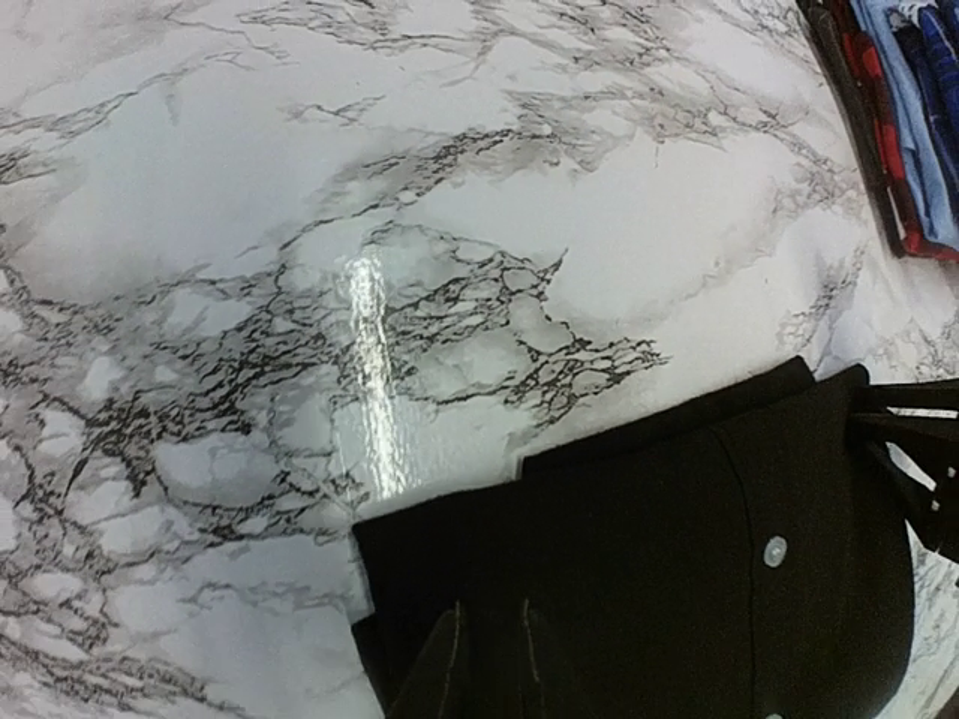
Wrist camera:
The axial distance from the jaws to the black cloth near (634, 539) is 60 millimetres.
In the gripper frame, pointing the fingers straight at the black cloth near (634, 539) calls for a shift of 48 millimetres to the right and 33 millimetres down.
